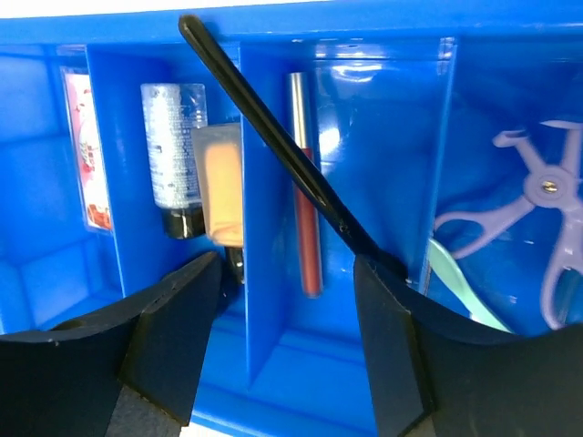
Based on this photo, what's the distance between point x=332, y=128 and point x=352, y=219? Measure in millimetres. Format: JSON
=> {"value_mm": 68}
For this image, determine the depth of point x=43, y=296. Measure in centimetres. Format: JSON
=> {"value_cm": 24.9}
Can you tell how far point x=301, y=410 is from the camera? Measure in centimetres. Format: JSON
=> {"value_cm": 19.0}
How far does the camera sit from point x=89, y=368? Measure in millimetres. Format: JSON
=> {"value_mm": 59}
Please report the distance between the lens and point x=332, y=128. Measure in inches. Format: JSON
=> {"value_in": 7.8}
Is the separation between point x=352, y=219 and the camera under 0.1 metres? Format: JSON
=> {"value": false}
